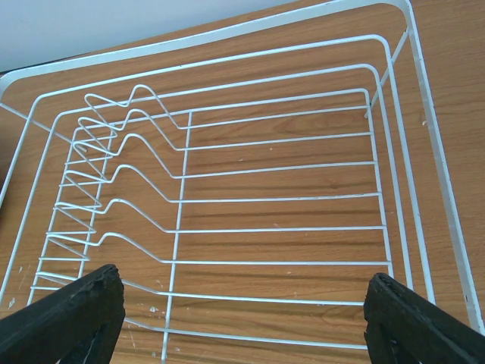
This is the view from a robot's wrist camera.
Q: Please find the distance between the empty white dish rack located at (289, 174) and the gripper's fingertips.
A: Approximately 223 millimetres.
